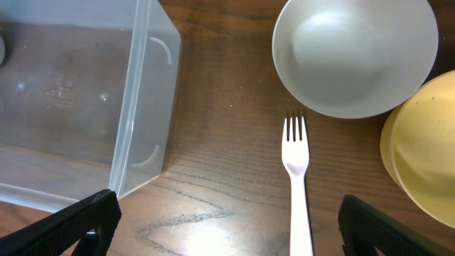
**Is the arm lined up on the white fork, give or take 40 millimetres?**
no

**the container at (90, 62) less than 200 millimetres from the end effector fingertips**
no

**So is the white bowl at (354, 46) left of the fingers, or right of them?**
right

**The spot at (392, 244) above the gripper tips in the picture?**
no

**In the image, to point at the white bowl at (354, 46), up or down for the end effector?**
up

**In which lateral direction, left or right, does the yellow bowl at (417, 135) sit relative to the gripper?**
right

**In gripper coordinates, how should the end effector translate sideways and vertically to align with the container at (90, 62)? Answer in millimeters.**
159 millimetres to the left, 28 millimetres up

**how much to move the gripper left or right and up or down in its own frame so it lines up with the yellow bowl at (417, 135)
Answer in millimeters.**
174 millimetres to the right, 22 millimetres down

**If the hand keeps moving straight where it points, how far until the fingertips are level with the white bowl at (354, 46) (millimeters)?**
161 millimetres

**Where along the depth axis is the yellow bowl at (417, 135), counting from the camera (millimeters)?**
208 millimetres

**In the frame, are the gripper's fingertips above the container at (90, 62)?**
no

